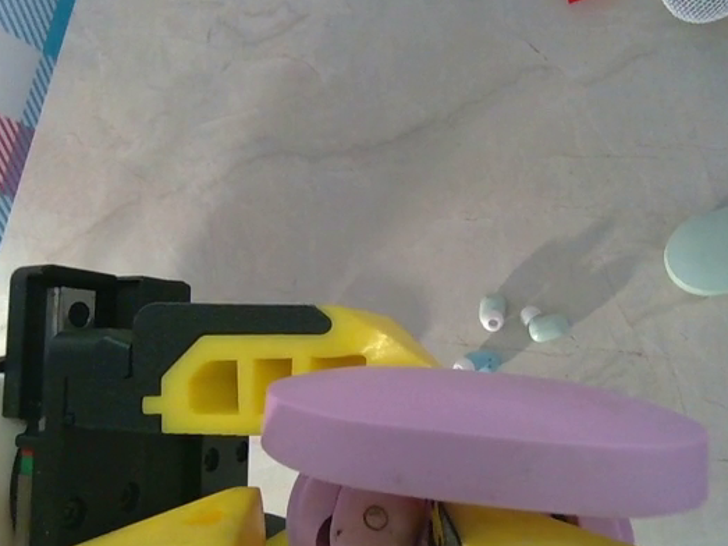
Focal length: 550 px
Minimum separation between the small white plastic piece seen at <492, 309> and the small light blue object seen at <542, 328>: 0.9 cm
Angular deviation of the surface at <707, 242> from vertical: 87 deg
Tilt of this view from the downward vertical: 28 deg
